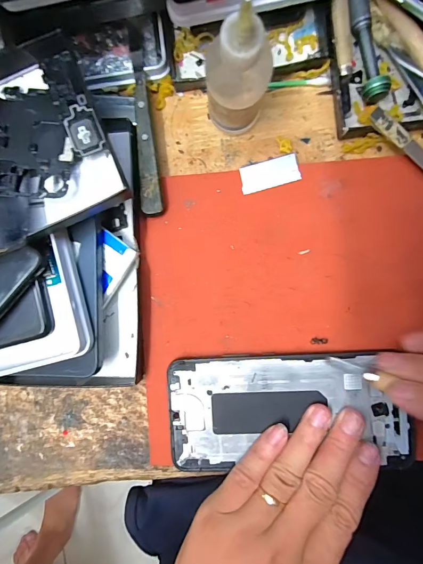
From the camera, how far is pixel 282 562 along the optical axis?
0.628 feet

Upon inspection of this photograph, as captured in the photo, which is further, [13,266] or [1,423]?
[1,423]

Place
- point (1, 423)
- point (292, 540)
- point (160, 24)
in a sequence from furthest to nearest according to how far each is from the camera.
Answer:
point (1, 423), point (160, 24), point (292, 540)

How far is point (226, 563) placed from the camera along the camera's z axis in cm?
19.5

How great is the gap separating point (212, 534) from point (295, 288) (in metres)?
0.163

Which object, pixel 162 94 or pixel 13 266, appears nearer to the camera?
pixel 13 266

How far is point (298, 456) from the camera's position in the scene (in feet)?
0.683

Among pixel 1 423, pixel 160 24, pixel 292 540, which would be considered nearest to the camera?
pixel 292 540

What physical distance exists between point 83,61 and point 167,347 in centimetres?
20.3

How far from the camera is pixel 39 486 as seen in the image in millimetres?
250

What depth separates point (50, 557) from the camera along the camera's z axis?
856mm

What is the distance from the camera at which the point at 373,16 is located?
21.7cm

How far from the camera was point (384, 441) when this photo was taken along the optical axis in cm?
21.9

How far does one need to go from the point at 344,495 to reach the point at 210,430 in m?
0.091

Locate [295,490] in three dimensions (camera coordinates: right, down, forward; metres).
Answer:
(0.052, 0.128, 0.204)

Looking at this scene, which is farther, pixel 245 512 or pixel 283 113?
pixel 283 113

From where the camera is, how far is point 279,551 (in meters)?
0.193

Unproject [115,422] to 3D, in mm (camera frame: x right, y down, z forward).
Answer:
(-70, 103, 244)

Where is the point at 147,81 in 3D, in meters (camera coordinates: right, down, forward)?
(-0.044, -0.139, 0.230)

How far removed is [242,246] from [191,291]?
1.87 inches

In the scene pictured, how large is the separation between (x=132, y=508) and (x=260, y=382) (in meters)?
0.291

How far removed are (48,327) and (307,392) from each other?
0.580 ft

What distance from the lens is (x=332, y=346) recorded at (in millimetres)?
226
